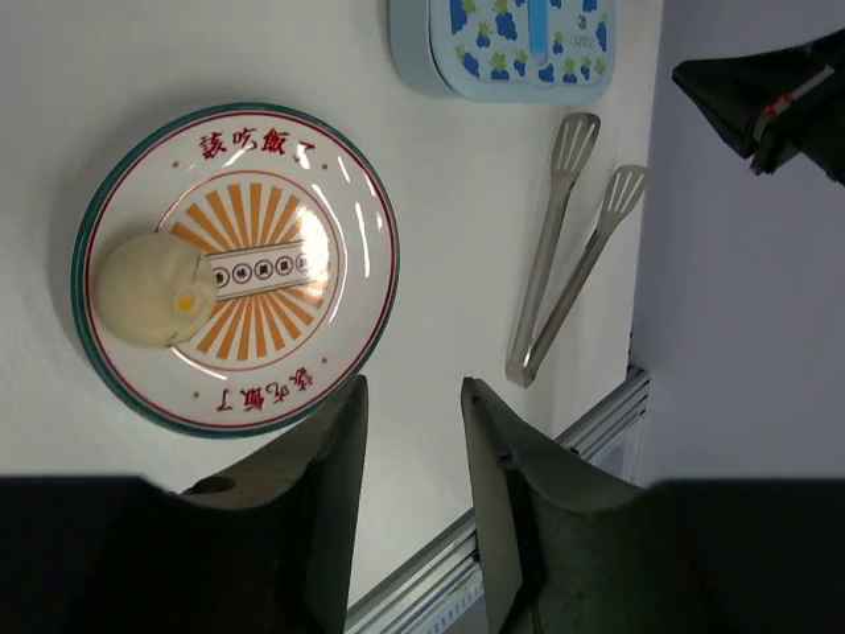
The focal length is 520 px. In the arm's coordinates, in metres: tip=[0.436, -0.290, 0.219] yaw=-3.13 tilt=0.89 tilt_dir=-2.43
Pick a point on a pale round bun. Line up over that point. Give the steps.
Pale round bun: pixel (156, 283)
Spot straight below the gripper: (200, 277)
Offset right in the picture ~ -0.021 m
Offset up in the picture ~ 0.001 m
Picture right, in the arm's axes = (cos(yaw), sin(yaw)) = (cos(-3.13), sin(-3.13)) = (-1.000, -0.012)
Picture up, in the arm's axes = (-sin(yaw), cos(yaw)) = (0.012, -1.000)
Move = offset right * picture right + offset up * picture up = -0.021 * (-1.000, -0.012) + 0.001 * (0.012, -1.000) = (0.021, -0.001) m
New position = tip + move = (0.436, -0.290) + (0.021, -0.001) = (0.457, -0.291) m
Length of the move = sqrt(0.021**2 + (-0.001)**2) = 0.021 m
Lined up to begin with (within 0.02 m)? 0.021 >= 0.02, so no
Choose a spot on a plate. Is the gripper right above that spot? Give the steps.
Plate: pixel (259, 184)
Spot straight below the gripper: (200, 277)
Offset right in the picture ~ 0.052 m
Offset up in the picture ~ 0.040 m
Picture right, in the arm's axes = (cos(yaw), sin(yaw)) = (cos(-3.13), sin(-3.13)) = (-1.000, -0.012)
Picture up, in the arm's axes = (-sin(yaw), cos(yaw)) = (0.012, -1.000)
Move = offset right * picture right + offset up * picture up = 0.052 * (-1.000, -0.012) + 0.040 * (0.012, -1.000) = (-0.052, -0.041) m
New position = tip + move = (0.436, -0.290) + (-0.052, -0.041) = (0.384, -0.331) m
Length of the move = sqrt((-0.052)**2 + (-0.041)**2) = 0.066 m
Lined up (within 0.02 m)? 0.066 >= 0.02, so no
